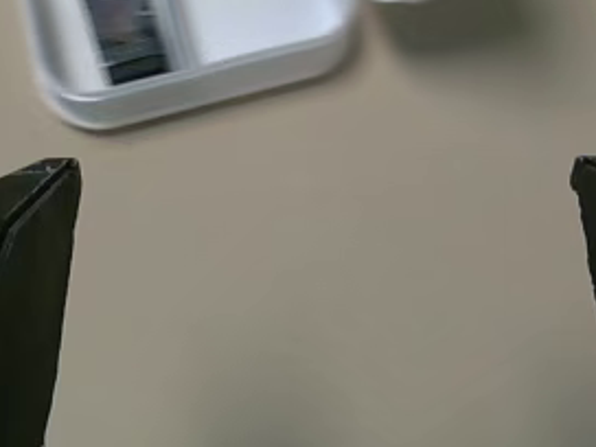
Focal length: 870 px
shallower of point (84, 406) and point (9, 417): point (9, 417)
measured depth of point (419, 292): 9 inches
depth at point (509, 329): 9 inches
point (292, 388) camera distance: 8 inches
